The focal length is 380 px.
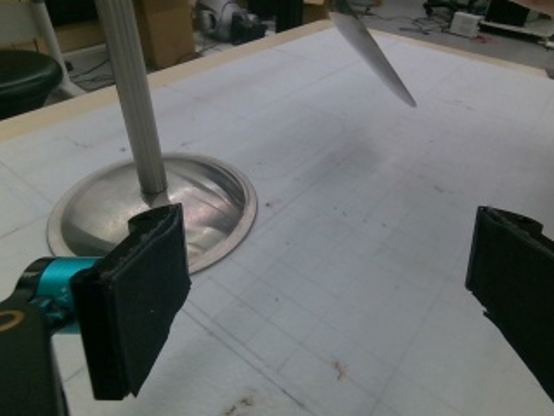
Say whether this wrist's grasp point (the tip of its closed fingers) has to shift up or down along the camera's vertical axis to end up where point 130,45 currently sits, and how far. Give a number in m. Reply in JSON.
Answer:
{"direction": "up", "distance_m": 0.098}

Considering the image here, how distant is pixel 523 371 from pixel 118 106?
428mm

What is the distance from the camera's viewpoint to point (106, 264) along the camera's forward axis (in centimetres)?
7.2

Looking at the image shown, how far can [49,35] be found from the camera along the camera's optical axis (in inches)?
66.33

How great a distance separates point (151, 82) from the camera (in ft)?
1.545

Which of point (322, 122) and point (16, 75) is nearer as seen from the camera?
point (322, 122)

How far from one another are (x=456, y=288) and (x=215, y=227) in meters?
0.166

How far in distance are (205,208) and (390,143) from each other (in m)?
0.201

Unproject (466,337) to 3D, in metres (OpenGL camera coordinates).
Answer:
(0.108, -0.073, -0.209)

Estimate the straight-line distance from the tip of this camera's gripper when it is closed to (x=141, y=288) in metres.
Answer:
0.056

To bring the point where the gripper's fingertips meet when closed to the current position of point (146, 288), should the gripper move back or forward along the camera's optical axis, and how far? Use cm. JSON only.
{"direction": "back", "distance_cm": 3.6}

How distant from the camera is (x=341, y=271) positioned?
24.5cm

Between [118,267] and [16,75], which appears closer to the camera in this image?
[118,267]

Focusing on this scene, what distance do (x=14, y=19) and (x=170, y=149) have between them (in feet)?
5.994

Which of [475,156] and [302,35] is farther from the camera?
[302,35]

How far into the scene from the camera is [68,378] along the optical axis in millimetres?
188

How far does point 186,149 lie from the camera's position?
354 mm

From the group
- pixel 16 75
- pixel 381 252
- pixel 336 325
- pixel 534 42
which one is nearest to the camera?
pixel 336 325

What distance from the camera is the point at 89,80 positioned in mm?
2020

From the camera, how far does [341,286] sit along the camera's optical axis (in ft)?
0.771

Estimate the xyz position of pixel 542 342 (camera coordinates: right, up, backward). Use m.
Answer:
(0.053, -0.027, -0.072)

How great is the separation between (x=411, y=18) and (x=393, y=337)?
3.704 m

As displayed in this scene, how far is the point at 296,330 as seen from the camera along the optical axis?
0.211 metres

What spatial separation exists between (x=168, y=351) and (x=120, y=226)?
0.102m

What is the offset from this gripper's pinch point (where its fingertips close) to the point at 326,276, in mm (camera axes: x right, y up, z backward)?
(18, -37, -128)

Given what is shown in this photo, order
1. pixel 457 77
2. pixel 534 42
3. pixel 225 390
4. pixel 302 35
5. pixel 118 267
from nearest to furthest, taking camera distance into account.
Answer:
pixel 118 267 → pixel 225 390 → pixel 457 77 → pixel 302 35 → pixel 534 42

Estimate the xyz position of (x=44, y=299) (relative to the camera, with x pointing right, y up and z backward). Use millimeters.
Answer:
(-45, -18, -74)
